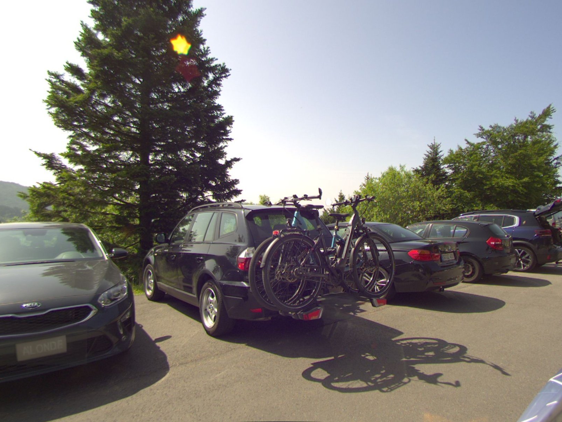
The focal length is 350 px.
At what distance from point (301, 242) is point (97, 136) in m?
9.92

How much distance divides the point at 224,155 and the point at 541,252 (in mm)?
10764

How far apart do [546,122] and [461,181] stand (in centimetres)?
715

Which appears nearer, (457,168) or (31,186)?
(31,186)

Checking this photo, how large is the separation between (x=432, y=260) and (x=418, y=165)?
27.6m

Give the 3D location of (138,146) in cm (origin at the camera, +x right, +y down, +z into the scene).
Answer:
(-467, -203, 1143)

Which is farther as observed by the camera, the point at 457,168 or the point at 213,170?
the point at 457,168

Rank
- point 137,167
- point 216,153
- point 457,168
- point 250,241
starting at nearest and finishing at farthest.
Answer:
point 250,241, point 137,167, point 216,153, point 457,168

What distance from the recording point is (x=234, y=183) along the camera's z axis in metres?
12.1

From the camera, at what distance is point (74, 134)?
11.6 metres

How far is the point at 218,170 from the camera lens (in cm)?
1352

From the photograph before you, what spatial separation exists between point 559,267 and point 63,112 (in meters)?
14.7

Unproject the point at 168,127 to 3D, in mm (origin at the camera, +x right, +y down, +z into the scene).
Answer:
(-3550, -2521, 10920)

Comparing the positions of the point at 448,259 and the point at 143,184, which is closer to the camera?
the point at 448,259

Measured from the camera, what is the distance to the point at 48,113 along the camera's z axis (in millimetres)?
11133

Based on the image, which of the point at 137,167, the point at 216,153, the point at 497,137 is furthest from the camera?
the point at 497,137

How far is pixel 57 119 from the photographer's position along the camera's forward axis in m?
10.3

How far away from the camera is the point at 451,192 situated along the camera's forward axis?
29560mm

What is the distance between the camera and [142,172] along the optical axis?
9715 mm

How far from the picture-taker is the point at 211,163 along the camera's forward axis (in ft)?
38.1

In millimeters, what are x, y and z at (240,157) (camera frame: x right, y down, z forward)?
(-1456, -1838, 12361)

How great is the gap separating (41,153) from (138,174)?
2.94 m

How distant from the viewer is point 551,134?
109 feet
